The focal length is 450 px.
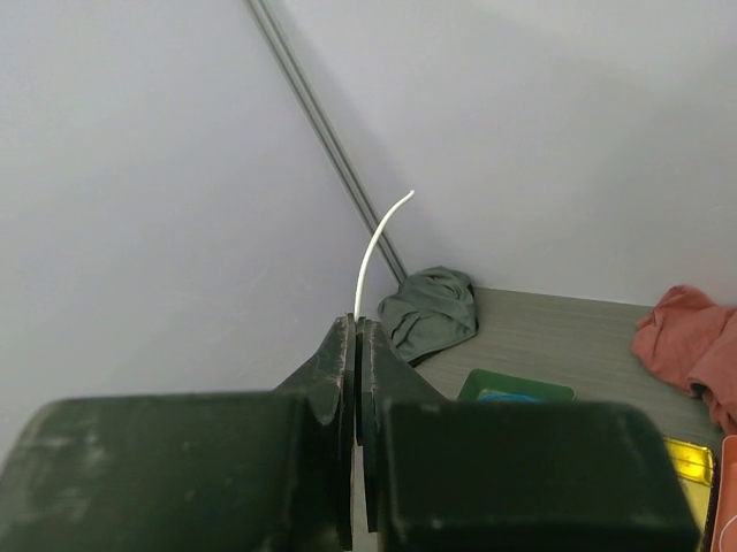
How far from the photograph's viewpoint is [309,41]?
2.788ft

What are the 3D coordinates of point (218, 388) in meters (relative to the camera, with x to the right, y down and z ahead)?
(-0.294, 0.218, 0.869)

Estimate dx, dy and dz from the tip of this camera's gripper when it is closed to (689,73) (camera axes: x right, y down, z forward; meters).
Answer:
(0.385, -0.261, 0.386)

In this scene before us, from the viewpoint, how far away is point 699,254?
681mm

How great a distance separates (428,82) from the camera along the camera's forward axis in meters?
0.756

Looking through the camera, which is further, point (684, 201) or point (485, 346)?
point (485, 346)

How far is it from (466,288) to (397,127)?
0.373 meters

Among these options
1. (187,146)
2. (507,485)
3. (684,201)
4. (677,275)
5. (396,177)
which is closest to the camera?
(507,485)

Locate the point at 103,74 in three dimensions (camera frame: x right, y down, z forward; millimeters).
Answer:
(-414, -312, 691)

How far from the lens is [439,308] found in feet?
3.200

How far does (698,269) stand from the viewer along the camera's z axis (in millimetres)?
698

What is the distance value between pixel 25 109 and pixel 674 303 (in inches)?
40.45

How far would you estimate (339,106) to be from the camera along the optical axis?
3.016 ft

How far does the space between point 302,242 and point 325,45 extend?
388 mm

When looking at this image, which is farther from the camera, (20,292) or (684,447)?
(20,292)

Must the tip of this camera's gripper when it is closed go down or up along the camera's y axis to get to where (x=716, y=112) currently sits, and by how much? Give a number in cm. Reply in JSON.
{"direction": "up", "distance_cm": 21.8}

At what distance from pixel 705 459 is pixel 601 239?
14.25 inches

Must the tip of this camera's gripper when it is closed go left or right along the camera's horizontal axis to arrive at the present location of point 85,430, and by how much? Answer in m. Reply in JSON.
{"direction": "left", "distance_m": 0.018}

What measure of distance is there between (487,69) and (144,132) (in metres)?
0.560

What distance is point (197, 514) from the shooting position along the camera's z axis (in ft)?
0.096

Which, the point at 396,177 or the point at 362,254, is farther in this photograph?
the point at 362,254

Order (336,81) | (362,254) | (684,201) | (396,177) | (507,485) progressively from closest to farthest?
(507,485), (684,201), (336,81), (396,177), (362,254)

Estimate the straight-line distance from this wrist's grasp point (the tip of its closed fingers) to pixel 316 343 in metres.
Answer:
0.893

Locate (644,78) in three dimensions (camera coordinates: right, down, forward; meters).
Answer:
(0.348, -0.250, 0.566)

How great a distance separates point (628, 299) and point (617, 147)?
31.1 centimetres

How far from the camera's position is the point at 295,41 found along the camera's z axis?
86.9 centimetres

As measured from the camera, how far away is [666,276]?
29.15 inches
